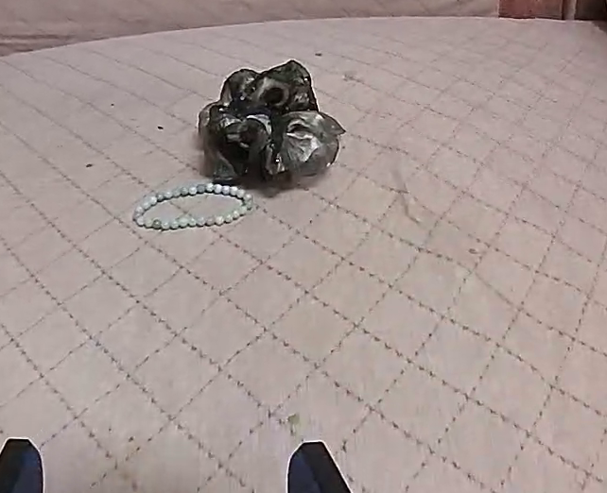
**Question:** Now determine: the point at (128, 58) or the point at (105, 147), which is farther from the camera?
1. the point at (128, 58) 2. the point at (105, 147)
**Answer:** 1.

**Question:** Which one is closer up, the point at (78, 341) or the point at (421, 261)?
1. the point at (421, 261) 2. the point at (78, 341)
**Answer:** 2.

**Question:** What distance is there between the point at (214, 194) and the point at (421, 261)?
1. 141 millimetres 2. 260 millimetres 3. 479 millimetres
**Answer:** 1.

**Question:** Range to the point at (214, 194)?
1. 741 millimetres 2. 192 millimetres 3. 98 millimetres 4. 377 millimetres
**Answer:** 4.

